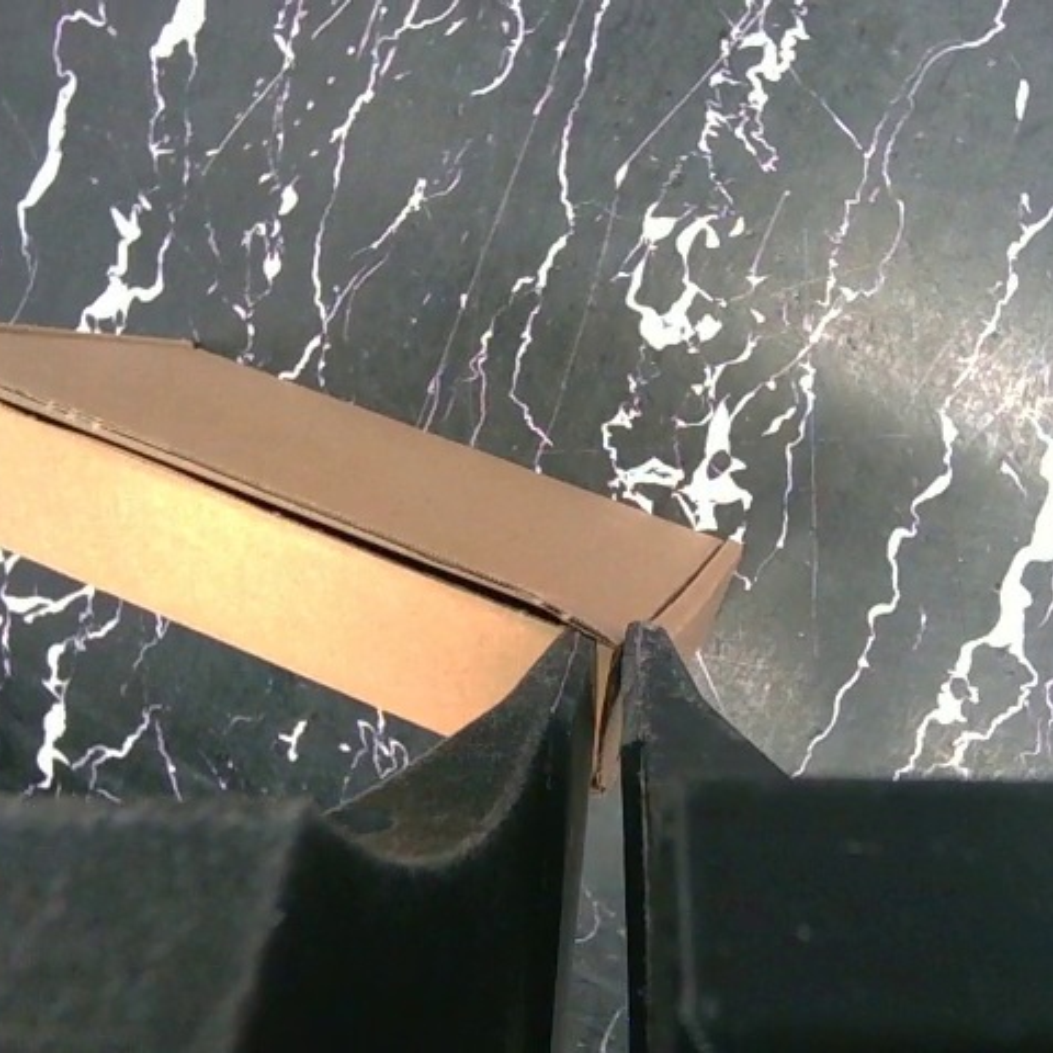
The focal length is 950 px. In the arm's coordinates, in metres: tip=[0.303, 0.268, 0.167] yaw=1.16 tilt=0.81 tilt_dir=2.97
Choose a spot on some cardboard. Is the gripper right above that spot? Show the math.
Cardboard: pixel (306, 527)
Where the gripper would land: (710, 569)
Offset right in the image ≈ -0.059 m
Offset up in the image ≈ 0.017 m
Image right, in the arm's axes = (cos(yaw), sin(yaw)) = (cos(1.16), sin(1.16)) = (0.399, 0.917)
Image up, in the arm's axes = (-sin(yaw), cos(yaw)) = (-0.917, 0.399)
Move = offset right × image right + offset up × image up = -0.059 × (0.399, 0.917) + 0.017 × (-0.917, 0.399) = (-0.039, -0.047) m
Target = tip + move = (0.303, 0.268) + (-0.039, -0.047) = (0.264, 0.221) m
Distance to move = √((-0.039)² + (-0.047)²) = 0.061 m
Lined up (within 0.02 m)? 0.061 ≥ 0.02, so no
